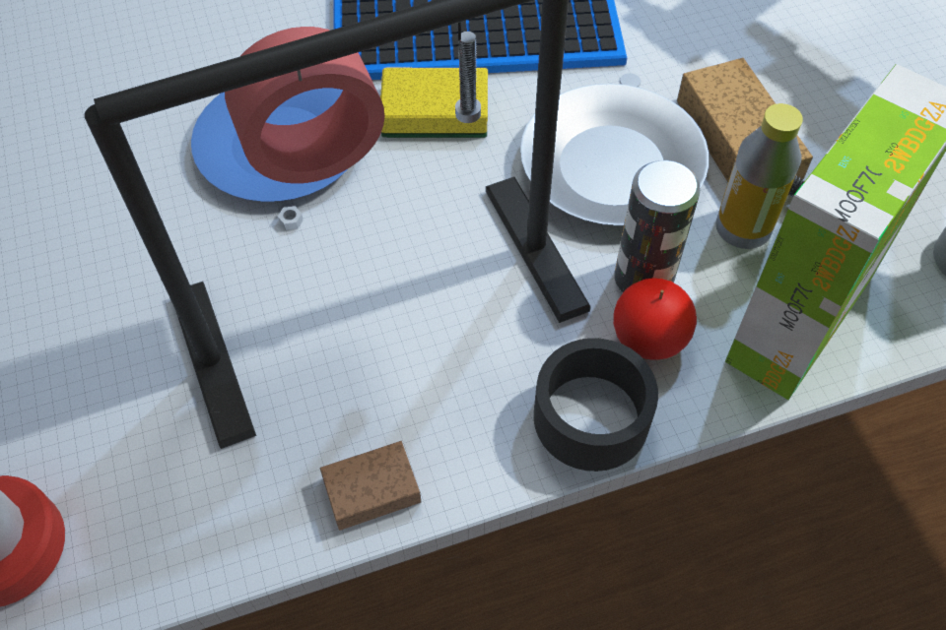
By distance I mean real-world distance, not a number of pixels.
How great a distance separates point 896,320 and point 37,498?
71.6 centimetres

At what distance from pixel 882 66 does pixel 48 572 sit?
0.913 metres

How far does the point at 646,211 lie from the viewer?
77.9 cm

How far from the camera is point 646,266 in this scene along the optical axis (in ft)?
2.734

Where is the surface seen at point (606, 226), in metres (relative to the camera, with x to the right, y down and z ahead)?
(0.124, -0.082, 0.927)

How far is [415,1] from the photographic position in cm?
107.0

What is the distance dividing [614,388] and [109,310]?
0.444 meters

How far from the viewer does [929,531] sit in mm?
1601

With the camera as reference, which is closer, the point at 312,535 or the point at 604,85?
the point at 312,535

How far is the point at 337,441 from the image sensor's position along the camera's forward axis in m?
0.812

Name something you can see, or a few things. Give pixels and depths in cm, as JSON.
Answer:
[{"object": "nut", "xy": [292, 222], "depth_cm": 91.9}]

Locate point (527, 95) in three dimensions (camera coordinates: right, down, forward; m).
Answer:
(0.056, -0.223, 1.018)

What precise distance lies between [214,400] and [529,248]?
30.3 cm

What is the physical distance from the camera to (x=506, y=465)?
0.800m

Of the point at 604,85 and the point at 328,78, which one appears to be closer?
the point at 328,78

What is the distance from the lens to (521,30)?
3.443ft

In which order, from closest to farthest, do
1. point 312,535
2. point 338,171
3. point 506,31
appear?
point 338,171
point 312,535
point 506,31

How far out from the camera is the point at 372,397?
0.833m
